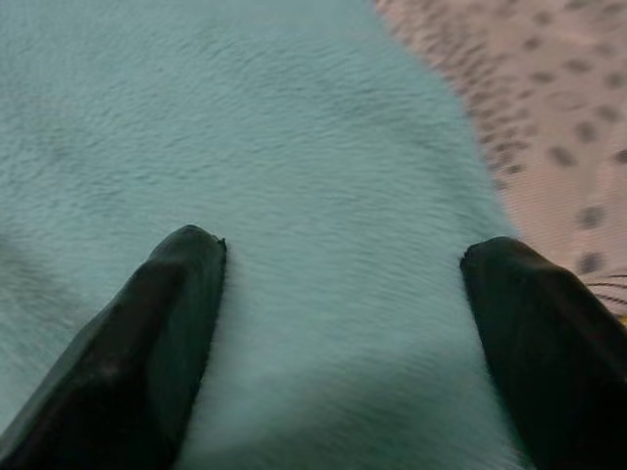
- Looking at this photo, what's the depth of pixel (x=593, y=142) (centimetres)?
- 11.8 centimetres
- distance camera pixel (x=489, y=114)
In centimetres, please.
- 11.8 centimetres
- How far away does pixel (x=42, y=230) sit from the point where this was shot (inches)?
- 3.8 inches
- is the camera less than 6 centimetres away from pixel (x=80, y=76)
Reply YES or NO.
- NO
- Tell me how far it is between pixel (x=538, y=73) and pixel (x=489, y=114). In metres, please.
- 0.030 metres
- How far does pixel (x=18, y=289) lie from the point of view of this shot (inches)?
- 3.6 inches
